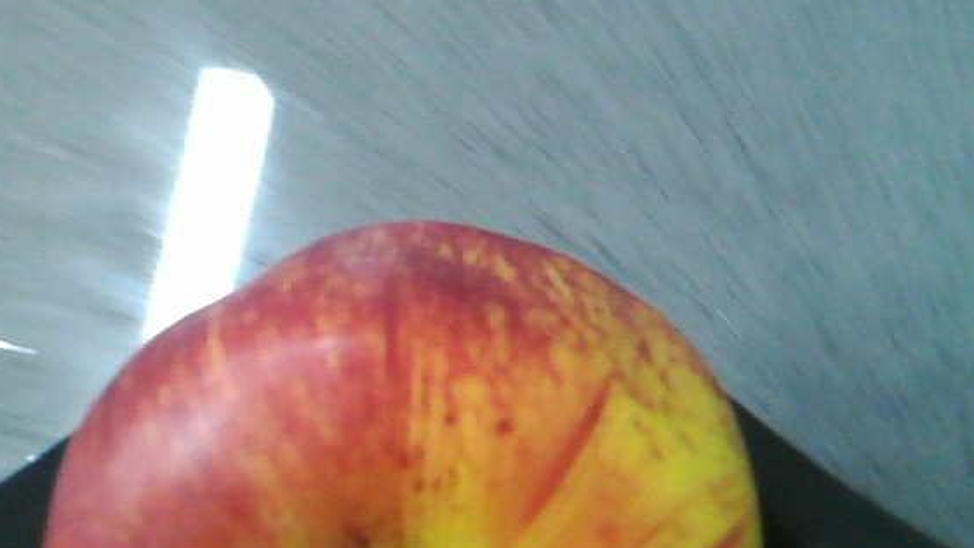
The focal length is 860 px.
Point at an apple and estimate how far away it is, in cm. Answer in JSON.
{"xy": [428, 441], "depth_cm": 6.7}
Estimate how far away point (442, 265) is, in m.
0.079
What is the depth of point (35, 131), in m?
0.308
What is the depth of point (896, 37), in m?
0.256
